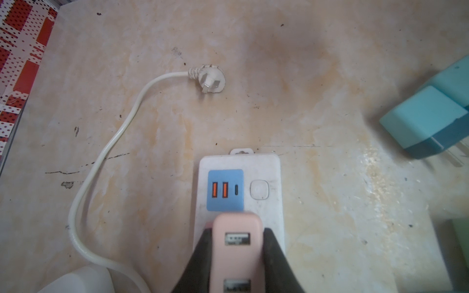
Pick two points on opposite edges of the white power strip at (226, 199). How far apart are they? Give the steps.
Real span ≈ 7.6 cm
Opposite edges: (196, 199), (282, 200)
Span in pixels = √((282 - 196)² + (200 - 199)²) = 86 px
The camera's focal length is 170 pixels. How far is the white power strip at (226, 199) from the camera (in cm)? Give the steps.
Distance from the camera = focal length × real span / span in pixels = 170 × 7.6 / 86 = 15.0 cm
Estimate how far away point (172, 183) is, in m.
0.194
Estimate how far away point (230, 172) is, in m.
0.151
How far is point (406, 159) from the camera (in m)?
0.150
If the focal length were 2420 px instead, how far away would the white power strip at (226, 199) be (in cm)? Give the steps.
Distance from the camera = focal length × real span / span in pixels = 2420 × 7.6 / 86 = 213.9 cm
